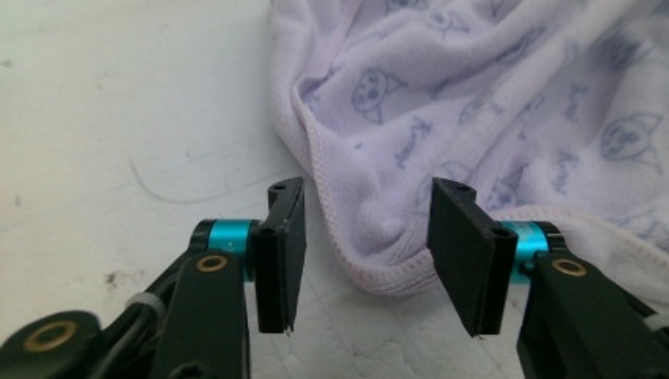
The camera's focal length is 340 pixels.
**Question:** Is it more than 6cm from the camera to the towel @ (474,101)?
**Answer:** yes

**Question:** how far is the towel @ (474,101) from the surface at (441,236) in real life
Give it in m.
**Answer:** 0.088m

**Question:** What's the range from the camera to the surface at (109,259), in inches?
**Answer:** 4.9in

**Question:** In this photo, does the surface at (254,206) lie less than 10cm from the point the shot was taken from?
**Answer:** no

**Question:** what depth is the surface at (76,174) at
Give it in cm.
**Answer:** 14.5cm

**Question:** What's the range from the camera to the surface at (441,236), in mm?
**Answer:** 92mm

